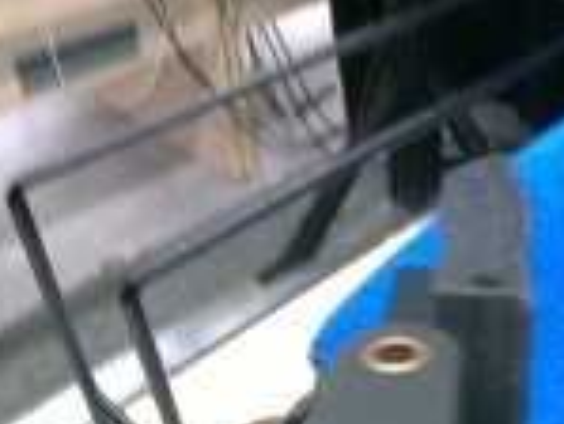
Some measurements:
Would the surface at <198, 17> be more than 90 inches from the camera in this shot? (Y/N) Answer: N
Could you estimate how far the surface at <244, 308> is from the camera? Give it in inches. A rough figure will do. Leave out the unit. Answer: 59
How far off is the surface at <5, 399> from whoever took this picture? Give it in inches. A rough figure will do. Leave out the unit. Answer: 54
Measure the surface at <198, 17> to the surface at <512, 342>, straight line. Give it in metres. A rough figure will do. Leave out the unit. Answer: 1.55
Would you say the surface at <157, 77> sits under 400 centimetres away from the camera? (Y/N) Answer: Y
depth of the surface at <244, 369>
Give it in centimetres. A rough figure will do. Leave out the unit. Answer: 54
